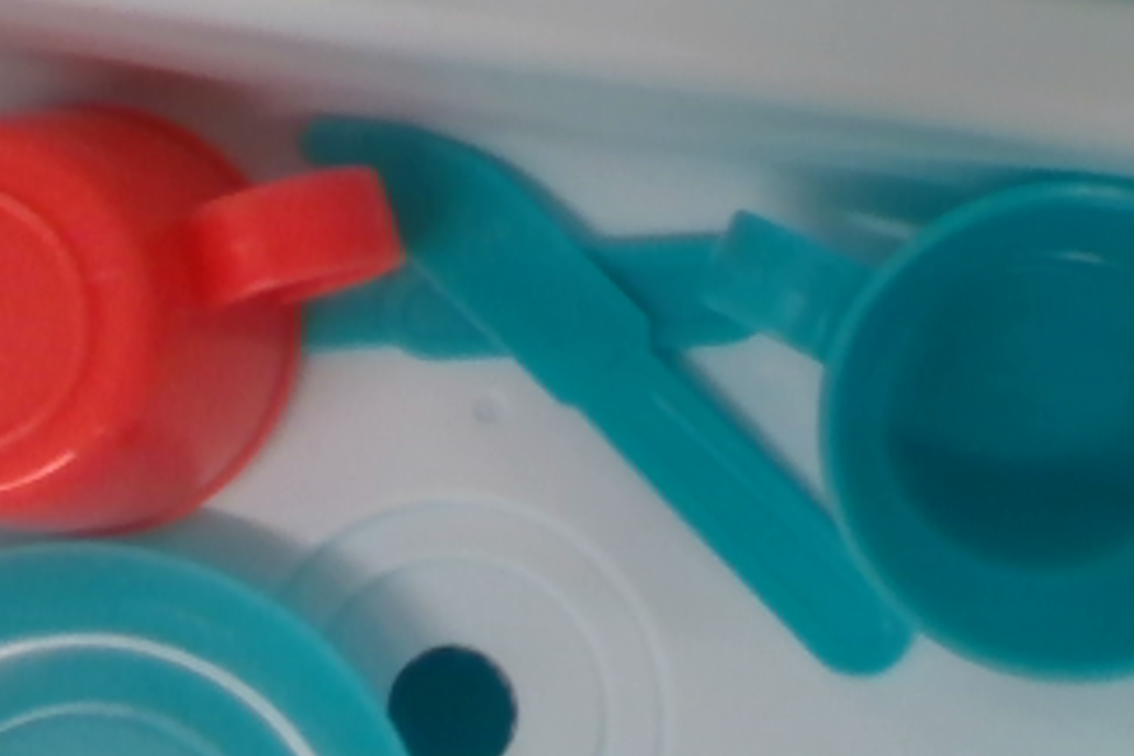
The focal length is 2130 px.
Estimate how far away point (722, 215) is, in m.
0.287
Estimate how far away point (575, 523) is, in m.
0.291
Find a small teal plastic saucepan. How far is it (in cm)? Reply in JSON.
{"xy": [1083, 386], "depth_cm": 28.4}
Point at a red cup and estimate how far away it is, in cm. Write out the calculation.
Pixel: (33, 309)
Endpoints: (24, 525), (126, 114)
Size in pixels = √((126 − 24)² + (525 − 114)²) = 423 px
Real size ≈ 5.4 cm
Depth = focal length × real size / size in pixels = 2130 × 5.4 / 423 = 27.2 cm
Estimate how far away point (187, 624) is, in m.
0.284
